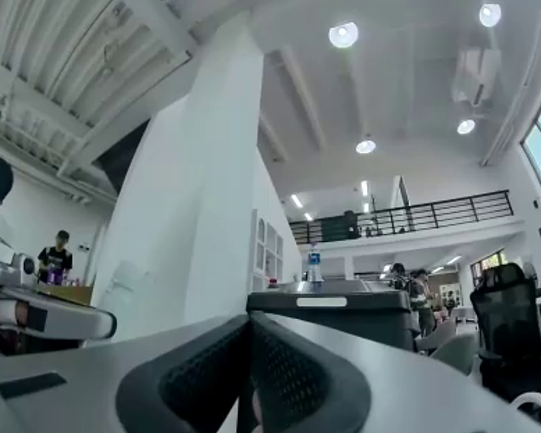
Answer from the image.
What distance separates the surface at (185, 177) from the camera? Reply in plain English. The photo places the surface at (185, 177) at a depth of 0.524 meters.
Need depth of the surface at (366, 85) from the camera. Reply in plain English. The range from the camera to the surface at (366, 85) is 4.313 meters.
Depth reading at the surface at (114, 66)? Reply in plain English. Along the camera's viewing axis, the surface at (114, 66) is 1.213 meters out.
Which of the two, the surface at (366, 249) or the surface at (413, 326), is further from the camera? Reply in plain English. Of the surface at (366, 249) and the surface at (413, 326), the camera is farther from the surface at (366, 249).
For this image, determine the depth of the surface at (231, 159). Reply in plain English. From the viewpoint of this photo, the surface at (231, 159) is 0.607 meters away.
Estimate the distance from the camera to the surface at (194, 100). Reply in plain English. From the viewpoint of this photo, the surface at (194, 100) is 0.693 meters away.
